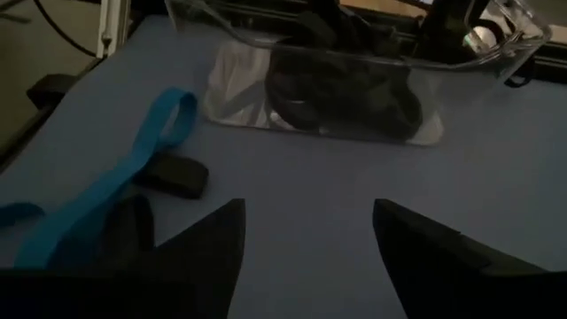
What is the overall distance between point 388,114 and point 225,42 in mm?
200

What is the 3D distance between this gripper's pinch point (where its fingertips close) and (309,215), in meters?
0.095

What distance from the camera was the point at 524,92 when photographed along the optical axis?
328 mm

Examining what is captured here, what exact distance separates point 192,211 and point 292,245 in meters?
0.071

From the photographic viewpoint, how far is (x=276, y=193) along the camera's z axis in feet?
0.692

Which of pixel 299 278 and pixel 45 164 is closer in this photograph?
pixel 299 278

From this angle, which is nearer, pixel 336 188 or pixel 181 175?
pixel 181 175

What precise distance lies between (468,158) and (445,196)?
5.5 centimetres

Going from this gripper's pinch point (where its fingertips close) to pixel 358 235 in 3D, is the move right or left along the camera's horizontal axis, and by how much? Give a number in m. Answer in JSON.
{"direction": "right", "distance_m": 0.039}

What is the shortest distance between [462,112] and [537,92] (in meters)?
0.119

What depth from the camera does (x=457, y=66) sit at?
34.5 centimetres

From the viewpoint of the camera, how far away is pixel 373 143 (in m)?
0.253

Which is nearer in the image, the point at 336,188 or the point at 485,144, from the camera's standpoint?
the point at 336,188

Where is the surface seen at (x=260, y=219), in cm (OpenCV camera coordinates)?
(-1.7, 4.0, 19.7)

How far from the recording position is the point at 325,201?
211mm

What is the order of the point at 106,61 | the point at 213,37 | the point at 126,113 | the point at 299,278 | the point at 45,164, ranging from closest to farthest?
the point at 299,278, the point at 45,164, the point at 126,113, the point at 106,61, the point at 213,37

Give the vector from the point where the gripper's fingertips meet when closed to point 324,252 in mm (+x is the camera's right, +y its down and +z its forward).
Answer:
(14, 41, 78)

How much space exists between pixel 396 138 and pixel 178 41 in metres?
0.255

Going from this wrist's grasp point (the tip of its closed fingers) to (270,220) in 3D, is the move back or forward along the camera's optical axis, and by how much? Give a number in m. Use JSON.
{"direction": "forward", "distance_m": 0.088}

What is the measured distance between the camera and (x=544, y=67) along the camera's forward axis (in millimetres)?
352

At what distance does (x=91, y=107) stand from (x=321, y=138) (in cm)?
19.7

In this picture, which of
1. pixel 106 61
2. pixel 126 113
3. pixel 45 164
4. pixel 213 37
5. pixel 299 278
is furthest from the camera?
pixel 213 37

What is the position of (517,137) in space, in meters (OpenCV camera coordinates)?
(0.225, -0.022, 0.277)

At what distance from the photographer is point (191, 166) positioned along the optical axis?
19.7 cm

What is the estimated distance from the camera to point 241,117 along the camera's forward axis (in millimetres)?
254

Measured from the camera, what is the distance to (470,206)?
0.221 metres

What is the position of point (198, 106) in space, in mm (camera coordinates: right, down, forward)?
(-78, -48, 258)
